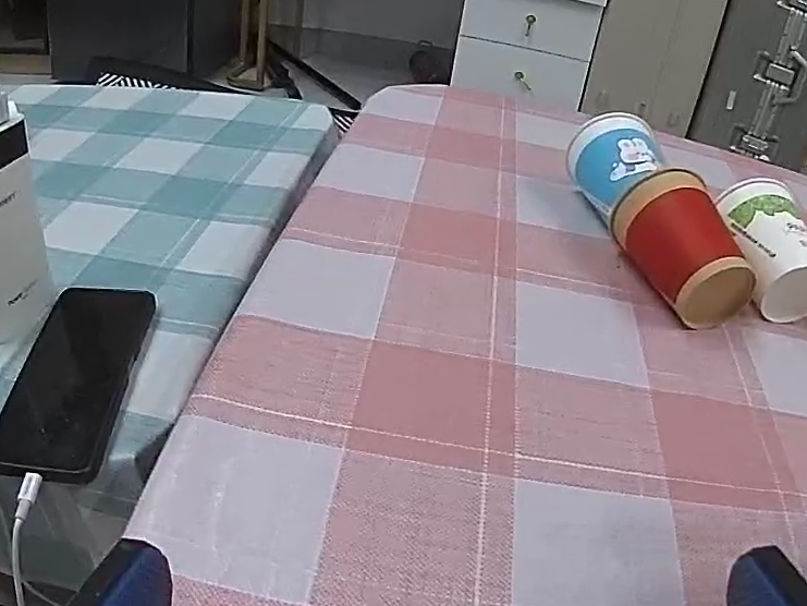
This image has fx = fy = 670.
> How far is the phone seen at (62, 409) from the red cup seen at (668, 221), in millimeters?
391 millimeters
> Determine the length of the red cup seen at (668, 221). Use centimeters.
10.1 centimeters
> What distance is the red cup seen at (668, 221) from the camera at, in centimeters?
38.9 centimeters
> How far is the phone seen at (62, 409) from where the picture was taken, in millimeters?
366 millimeters
